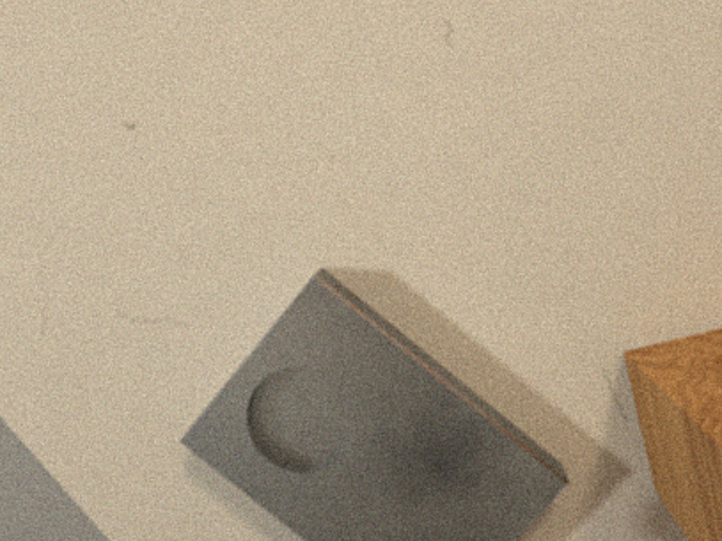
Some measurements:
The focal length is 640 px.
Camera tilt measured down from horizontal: 79 degrees
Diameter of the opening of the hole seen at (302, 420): 1 inch
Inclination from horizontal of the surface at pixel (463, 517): 0 degrees
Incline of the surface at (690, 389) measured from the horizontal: 90 degrees
